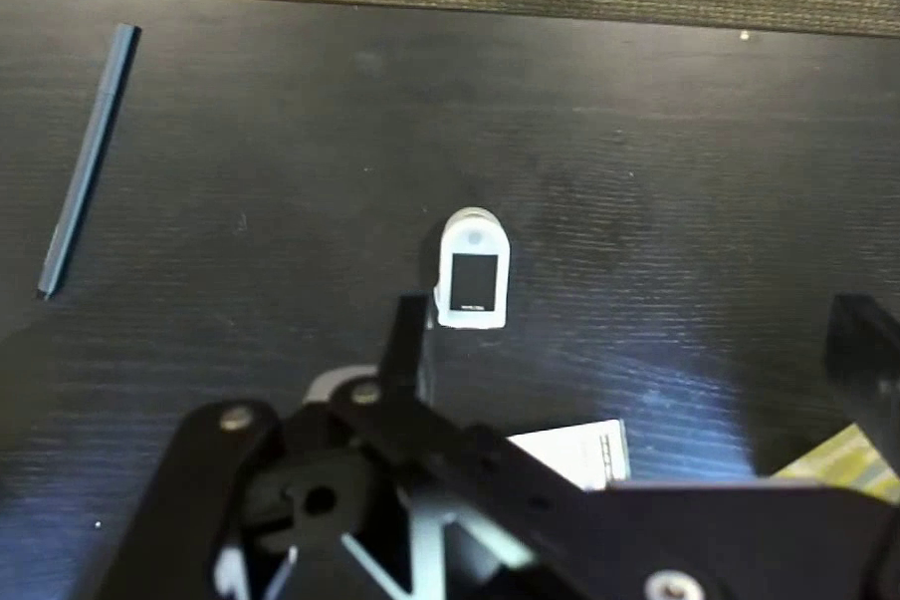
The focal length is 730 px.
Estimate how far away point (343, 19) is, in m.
0.382
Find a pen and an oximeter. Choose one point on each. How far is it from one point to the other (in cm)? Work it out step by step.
Pen: pixel (90, 160), depth ≈ 39.1 cm
Oximeter: pixel (473, 270), depth ≈ 37.4 cm
Gap across the image ≈ 21.3 cm
Depth gap = 39.1 - 37.4 = 1.7 cm
Total distance = sqrt(gap across the image^2 + depth gap^2) = sqrt(21.3^2 + 1.7^2) = 21.4 cm
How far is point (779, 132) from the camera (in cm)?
40.9
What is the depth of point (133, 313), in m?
0.415
